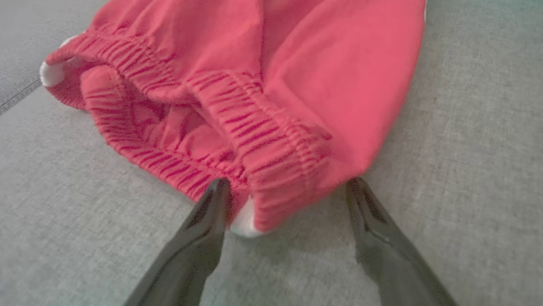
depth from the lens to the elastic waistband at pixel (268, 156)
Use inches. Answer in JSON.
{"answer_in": 3.7}
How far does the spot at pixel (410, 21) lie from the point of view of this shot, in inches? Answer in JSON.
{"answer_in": 5.8}
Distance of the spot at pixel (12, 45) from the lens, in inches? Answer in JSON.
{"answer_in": 17.4}
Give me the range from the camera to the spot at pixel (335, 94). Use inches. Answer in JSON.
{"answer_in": 5.0}
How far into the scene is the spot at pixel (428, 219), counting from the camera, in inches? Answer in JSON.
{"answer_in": 3.7}
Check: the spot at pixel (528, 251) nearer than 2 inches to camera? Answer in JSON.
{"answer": false}
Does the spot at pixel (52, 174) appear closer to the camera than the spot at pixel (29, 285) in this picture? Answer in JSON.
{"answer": false}
